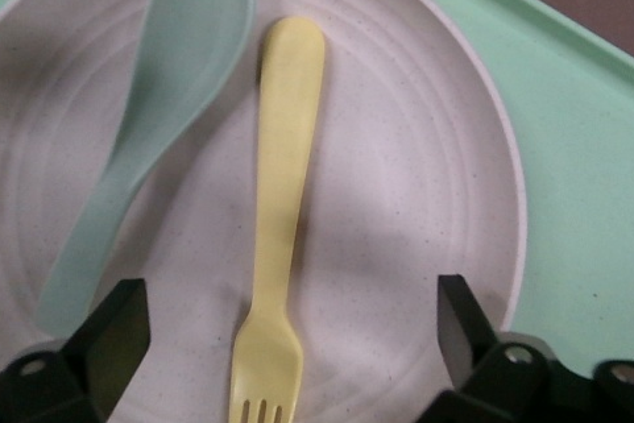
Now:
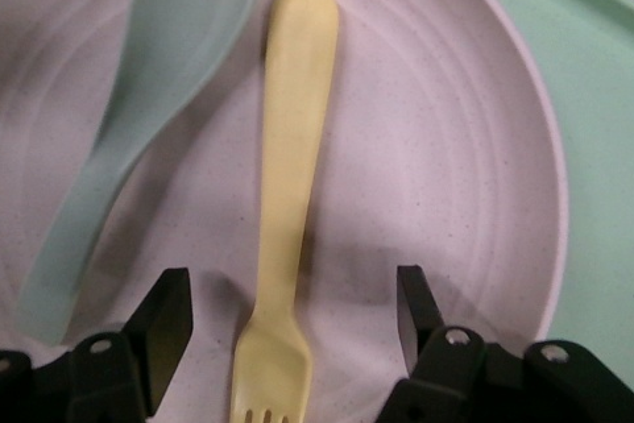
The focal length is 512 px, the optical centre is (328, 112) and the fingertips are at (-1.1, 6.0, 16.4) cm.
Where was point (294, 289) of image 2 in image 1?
[286, 290]
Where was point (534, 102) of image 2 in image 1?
[496, 122]
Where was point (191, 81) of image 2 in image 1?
[194, 104]
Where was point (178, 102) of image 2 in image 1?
[183, 123]
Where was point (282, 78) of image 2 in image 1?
[275, 101]
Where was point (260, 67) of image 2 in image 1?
[255, 91]
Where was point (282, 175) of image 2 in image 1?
[275, 188]
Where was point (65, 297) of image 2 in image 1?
[81, 299]
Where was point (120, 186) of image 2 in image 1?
[131, 199]
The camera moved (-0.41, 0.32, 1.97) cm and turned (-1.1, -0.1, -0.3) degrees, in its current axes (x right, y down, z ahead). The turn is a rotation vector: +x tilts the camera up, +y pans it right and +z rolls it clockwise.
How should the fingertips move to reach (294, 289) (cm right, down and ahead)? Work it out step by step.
In image 1: (286, 290)
Lens distortion: small
Without the rotation = (286, 290) rotated by (1.1, 0.1, 0.3) degrees = (286, 279)
Parallax in y = 279 - 289 = -10 px
Pixels from centre = 279 - 112 = 167 px
Depth = (focal length * move down - pixels from centre * move ahead) / parallax = (512 * 0.32 - 167 * 1.97) / (-10) = (163.84 - 328.99) / (-10) = -165.15 / (-10) = 16.5 cm
Right of the camera = (x - centre x) * depth / focal length = (294 - 328) * 16.5 / 512 = -1.1 cm
Down from the camera = (y - centre y) * depth / focal length = (289 - 112) * 16.5 / 512 = 5.7 cm
From the fingertips = (right, down, depth) - fingertips = (-1.1, 5.7, 16.5) - (-1.1, 6.0, 16.4) = (0.0, -0.3, 0.1) cm
Is that point where the fingertips would close? yes
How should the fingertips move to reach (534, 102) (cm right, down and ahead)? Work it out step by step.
In image 1: (496, 122)
Lens distortion: small
Without the rotation = (496, 122) rotated by (1.1, 0.1, 0.3) degrees = (497, 113)
Parallax in x = 497 - 534 = -37 px
Pixels from centre = 497 - 328 = 169 px
Depth = (focal length * move right - pixels from centre * move ahead) / parallax = (512 * (-0.41) - 169 * 1.97) / (-37) = (-209.92 - 332.93) / (-37) = -542.85 / (-37) = 14.7 cm
Right of the camera = (x - centre x) * depth / focal length = (534 - 328) * 14.7 / 512 = 5.9 cm
Down from the camera = (y - centre y) * depth / focal length = (102 - 112) * 14.7 / 512 = -0.3 cm
From the fingertips = (right, down, depth) - fingertips = (5.9, -0.3, 14.7) - (-1.1, 6.0, 16.4) = (7.0, -6.3, -1.7) cm
Is that point where the fingertips would close? no
